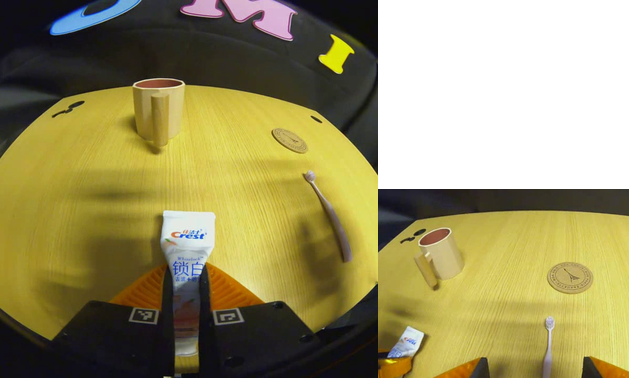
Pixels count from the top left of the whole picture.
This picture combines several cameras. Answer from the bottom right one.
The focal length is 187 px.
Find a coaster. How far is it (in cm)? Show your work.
Position in the image: (570, 277)
Edge pixels: (547, 278), (593, 278)
Size in pixels = 593 − 547 = 46 px
Real size ≈ 9.2 cm
Distance = focal length × real size / size in pixels = 187 × 9.2 / 46 = 37.4 cm
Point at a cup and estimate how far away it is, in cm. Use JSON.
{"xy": [440, 253], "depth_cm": 33.9}
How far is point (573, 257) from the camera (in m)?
0.41
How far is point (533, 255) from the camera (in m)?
0.42
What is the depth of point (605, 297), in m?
0.32
